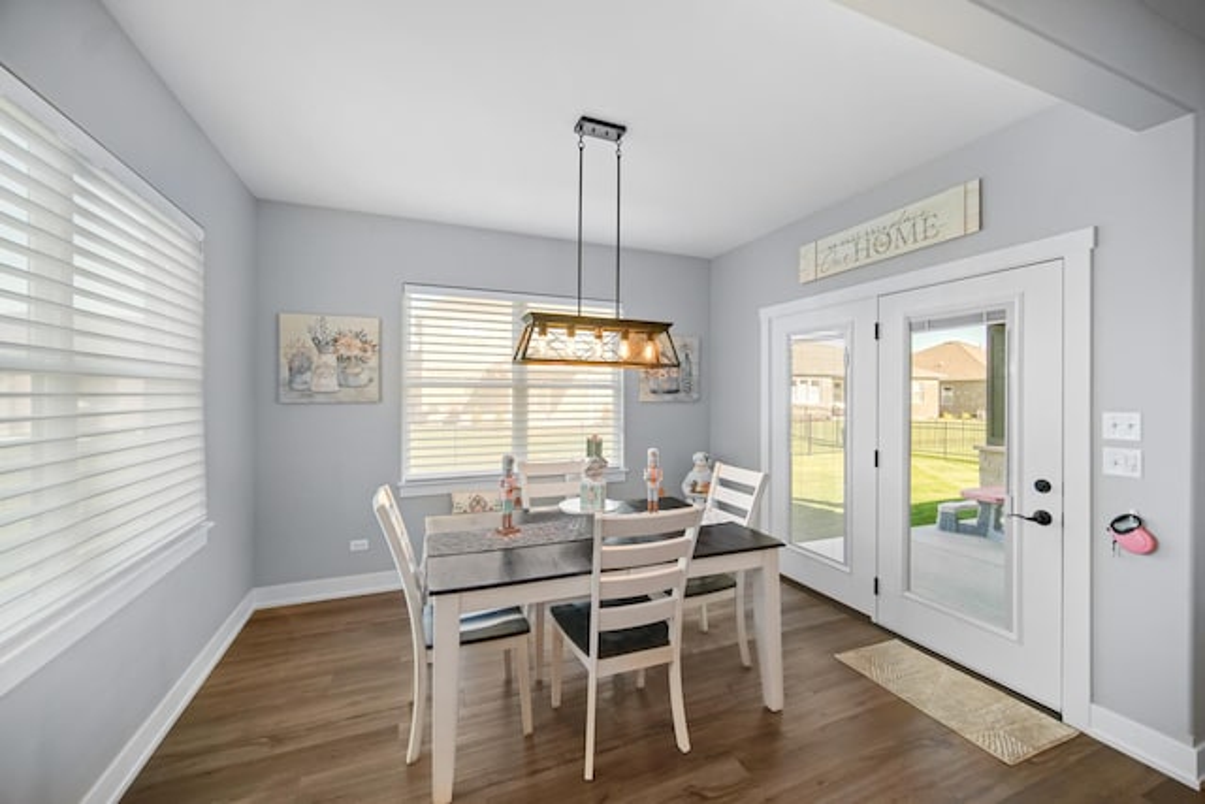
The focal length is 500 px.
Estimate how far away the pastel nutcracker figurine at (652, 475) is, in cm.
265.5
